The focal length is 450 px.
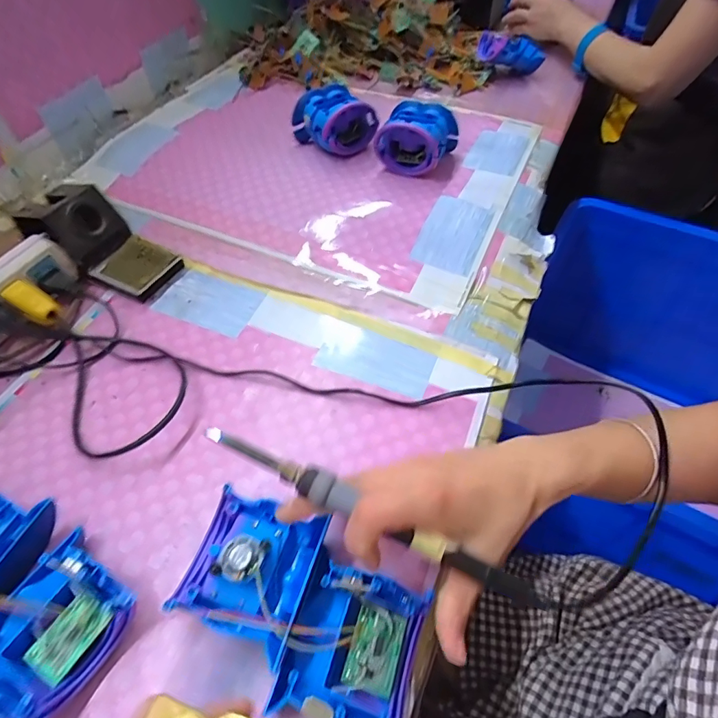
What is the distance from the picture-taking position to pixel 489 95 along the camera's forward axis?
74.0 cm

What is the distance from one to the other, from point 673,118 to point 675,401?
52.0cm

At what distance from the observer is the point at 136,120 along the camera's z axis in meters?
0.663

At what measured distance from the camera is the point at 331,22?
742 mm

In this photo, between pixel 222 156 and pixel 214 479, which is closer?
pixel 214 479

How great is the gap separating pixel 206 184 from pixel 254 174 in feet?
0.201

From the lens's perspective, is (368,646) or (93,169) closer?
(368,646)

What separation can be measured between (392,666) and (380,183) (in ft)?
1.633

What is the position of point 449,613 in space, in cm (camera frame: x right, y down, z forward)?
(5.1, 14.3, 25.2)

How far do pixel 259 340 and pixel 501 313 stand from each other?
0.249 m

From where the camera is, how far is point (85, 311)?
0.465m

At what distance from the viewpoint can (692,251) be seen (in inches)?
27.70

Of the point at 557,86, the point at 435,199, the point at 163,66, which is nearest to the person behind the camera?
the point at 435,199

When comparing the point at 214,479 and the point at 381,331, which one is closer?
the point at 214,479

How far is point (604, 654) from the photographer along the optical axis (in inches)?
14.88

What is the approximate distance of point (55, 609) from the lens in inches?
11.21

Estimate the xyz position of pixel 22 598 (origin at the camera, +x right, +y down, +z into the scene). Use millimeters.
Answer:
(-213, 152, 286)

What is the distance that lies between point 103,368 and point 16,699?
25.2 centimetres

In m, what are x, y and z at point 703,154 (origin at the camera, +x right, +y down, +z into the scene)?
(0.617, -0.366, 0.807)

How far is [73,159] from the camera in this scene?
60.2cm

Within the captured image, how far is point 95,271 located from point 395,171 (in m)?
0.370

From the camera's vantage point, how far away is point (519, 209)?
21.12 inches

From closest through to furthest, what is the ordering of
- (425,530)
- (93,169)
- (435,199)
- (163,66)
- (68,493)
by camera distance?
(425,530) < (68,493) < (435,199) < (93,169) < (163,66)
